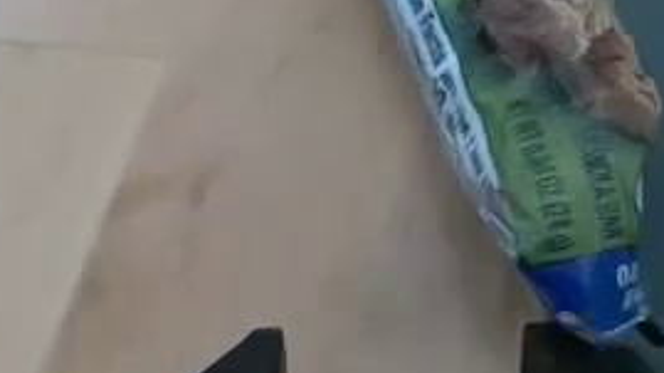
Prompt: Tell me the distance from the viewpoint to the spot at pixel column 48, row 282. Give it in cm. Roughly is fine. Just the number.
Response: 14

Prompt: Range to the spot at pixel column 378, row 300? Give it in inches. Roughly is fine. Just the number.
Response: 5

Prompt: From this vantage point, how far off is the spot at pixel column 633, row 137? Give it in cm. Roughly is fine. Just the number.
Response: 10

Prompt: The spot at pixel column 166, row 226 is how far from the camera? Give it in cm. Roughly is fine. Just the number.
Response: 15

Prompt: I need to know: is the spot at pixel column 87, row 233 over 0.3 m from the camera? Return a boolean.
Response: False

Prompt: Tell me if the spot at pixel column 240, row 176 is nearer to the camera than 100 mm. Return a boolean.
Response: False

